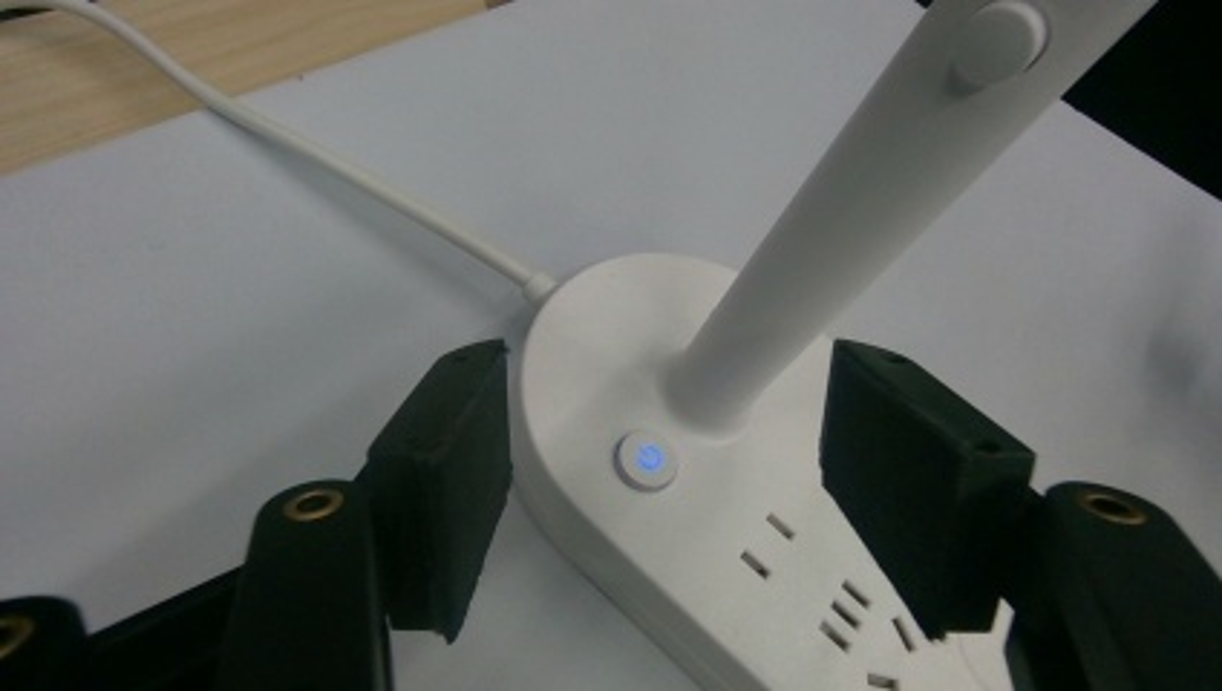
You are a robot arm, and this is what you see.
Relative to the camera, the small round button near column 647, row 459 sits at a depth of 15.5 centimetres.
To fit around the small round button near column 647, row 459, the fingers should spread 1.5 centimetres.
